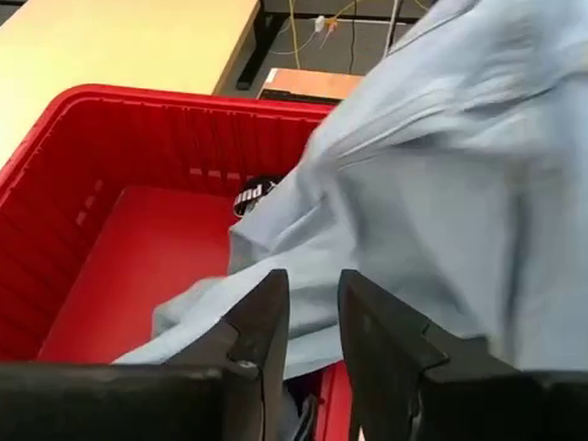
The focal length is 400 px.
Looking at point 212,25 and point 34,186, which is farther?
point 212,25

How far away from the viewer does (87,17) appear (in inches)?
43.33

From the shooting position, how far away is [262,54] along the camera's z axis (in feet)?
8.360

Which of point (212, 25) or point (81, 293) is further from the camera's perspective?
point (212, 25)

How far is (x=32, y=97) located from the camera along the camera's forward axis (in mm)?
886

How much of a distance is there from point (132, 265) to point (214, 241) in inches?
5.25

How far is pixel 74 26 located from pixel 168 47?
325 millimetres

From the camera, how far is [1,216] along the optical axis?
0.458 m

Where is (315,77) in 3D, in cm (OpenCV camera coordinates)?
(4.6, -31.3, 87.7)

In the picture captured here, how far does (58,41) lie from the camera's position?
3.375 feet

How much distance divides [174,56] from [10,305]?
0.709 m

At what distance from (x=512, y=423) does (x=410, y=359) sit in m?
0.025

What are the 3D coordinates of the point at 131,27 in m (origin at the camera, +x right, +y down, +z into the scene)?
(-0.444, -0.526, 1.057)

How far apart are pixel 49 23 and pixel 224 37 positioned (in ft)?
1.757

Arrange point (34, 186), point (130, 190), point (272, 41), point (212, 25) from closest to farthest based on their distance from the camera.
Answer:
1. point (34, 186)
2. point (130, 190)
3. point (212, 25)
4. point (272, 41)

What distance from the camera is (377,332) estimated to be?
0.079 metres

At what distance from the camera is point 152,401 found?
0.112 ft

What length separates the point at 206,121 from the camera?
1.776 feet

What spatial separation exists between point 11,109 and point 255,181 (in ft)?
2.179

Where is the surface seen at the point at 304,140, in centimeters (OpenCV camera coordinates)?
(1.3, -10.8, 53.9)

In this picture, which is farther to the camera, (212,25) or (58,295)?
(212,25)

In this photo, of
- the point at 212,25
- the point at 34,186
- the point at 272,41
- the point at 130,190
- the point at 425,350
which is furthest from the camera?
the point at 272,41

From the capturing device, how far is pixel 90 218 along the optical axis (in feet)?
2.010
